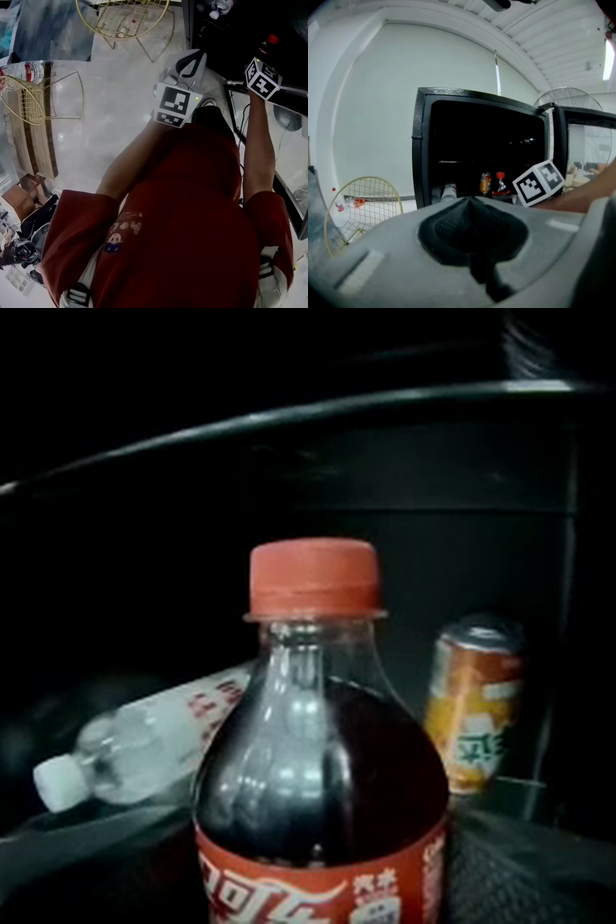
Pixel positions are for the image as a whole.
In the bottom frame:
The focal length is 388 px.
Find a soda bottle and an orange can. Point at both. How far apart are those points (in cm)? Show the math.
Soda bottle: at (320, 830), depth: about 6.6 cm
Orange can: at (475, 706), depth: about 24.2 cm
Difference across the image: about 10.2 cm
Depth difference = 24.2 - 6.6 = 17.6 cm
Total distance = sqrt(difference across the image^2 + depth difference^2) = sqrt(10.2^2 + 17.6^2) = 20.3 cm
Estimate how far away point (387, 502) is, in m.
0.310
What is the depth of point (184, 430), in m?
0.111
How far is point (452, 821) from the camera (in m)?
0.080
